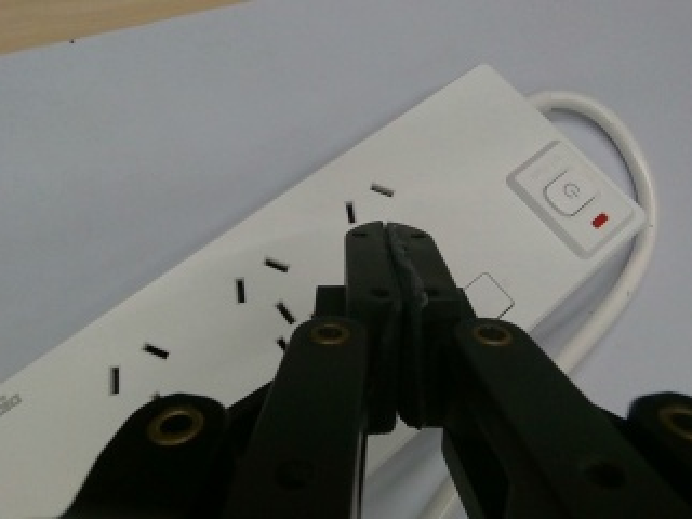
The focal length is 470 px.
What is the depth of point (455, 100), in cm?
17.4
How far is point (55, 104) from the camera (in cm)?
19.4
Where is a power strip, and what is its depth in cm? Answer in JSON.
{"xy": [468, 171], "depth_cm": 16.4}
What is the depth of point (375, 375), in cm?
8.1
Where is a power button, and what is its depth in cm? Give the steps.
Location: (569, 191)
Endpoints: (556, 178), (582, 204)
Apparent size = √((582 − 556)² + (204 − 178)²) = 37 px
Physical size ≈ 1.2 cm
Distance from the camera = focal length × physical size ÷ apparent size = 470 × 1.2 ÷ 37 = 15.2 cm
